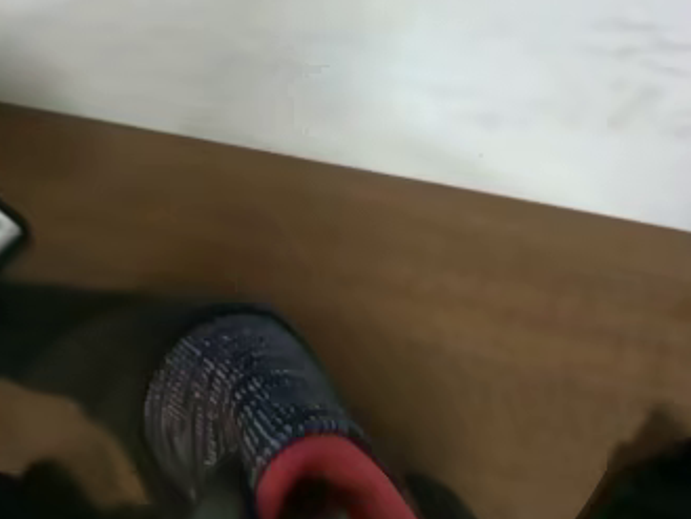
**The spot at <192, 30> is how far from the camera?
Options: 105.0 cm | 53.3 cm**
53.3 cm

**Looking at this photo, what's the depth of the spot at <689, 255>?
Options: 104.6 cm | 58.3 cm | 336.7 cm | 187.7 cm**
58.3 cm

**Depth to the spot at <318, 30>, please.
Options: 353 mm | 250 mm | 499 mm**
499 mm

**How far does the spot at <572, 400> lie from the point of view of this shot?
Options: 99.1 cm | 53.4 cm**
53.4 cm

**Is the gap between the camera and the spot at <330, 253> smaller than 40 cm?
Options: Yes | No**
No

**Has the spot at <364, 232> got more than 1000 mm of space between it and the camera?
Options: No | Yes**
No

